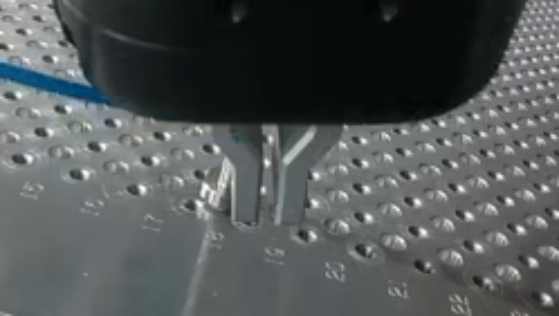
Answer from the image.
Q: Depth of the spot at pixel [510, 126] from the viewer? [inches] Format: JSON
A: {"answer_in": 14.2}
Q: I want to know how far the spot at pixel [171, 290] is from the camera. [inches] Format: JSON
A: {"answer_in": 7.6}
Q: So is the spot at pixel [322, 299] further from the camera than 6.3 inches, would you say? Format: JSON
A: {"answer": true}
Q: closer to camera: the spot at pixel [165, 133] or the spot at pixel [113, 234]? Format: JSON
A: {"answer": "spot at pixel [113, 234]"}
Q: What's the camera depth reading for the spot at pixel [425, 151]? [inches] Format: JSON
A: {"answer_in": 12.3}
Q: Tell me the distance from the viewpoint to the spot at pixel [70, 70]. [inches] Format: JSON
A: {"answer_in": 11.4}
Q: How far apart, point to point, are the spot at pixel [510, 126] and the spot at pixel [113, 234]? [inches] Format: JSON
A: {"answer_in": 9.1}
